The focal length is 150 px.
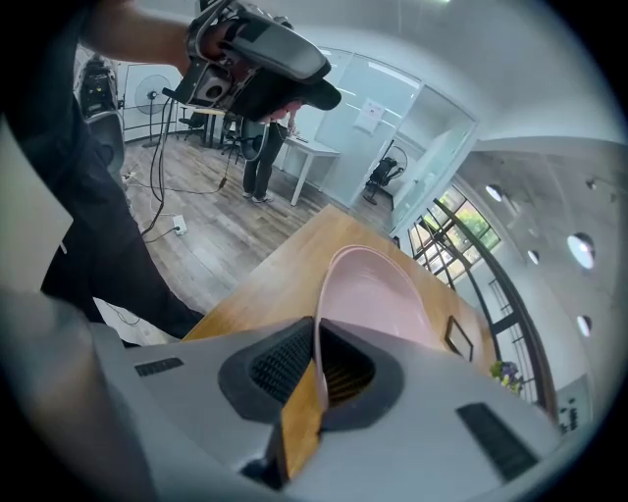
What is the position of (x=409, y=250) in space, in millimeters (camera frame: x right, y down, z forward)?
(1458, 23, 2106)

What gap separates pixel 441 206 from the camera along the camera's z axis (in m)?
1.708

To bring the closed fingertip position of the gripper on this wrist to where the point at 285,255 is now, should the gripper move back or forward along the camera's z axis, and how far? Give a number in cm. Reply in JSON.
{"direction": "forward", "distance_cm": 18.7}

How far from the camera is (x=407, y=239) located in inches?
93.01

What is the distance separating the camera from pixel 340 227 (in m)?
0.446

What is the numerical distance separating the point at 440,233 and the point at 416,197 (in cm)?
105.5

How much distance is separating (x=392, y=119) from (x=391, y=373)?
2.634 meters

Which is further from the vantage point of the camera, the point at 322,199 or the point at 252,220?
the point at 322,199

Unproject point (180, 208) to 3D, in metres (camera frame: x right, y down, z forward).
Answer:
(-1.359, -0.407, 1.153)

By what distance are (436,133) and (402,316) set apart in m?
5.179

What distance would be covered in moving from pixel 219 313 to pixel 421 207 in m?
2.694

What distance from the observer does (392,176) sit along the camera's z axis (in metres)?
3.893

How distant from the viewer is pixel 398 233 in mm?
2413

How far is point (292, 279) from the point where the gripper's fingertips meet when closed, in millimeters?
161

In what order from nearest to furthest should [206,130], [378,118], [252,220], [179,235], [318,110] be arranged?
[179,235] < [252,220] < [378,118] < [318,110] < [206,130]

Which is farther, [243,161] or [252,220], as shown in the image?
[243,161]

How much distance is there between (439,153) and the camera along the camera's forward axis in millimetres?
2014

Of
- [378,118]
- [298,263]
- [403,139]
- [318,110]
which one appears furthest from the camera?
[403,139]

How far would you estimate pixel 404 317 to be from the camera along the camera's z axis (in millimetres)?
172

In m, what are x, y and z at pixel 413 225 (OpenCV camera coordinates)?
(1.701, -0.420, 2.319)

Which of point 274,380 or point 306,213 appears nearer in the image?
point 274,380

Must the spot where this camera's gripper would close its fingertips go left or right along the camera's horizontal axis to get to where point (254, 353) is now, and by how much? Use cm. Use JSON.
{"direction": "left", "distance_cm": 2.3}

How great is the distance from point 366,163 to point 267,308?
8.216 ft

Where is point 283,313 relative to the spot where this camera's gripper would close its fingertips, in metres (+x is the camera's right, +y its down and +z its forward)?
(-0.044, 0.046, 0.109)

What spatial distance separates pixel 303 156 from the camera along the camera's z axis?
7.828 feet

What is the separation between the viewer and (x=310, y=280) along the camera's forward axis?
276 mm

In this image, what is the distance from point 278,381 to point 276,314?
14.8 centimetres
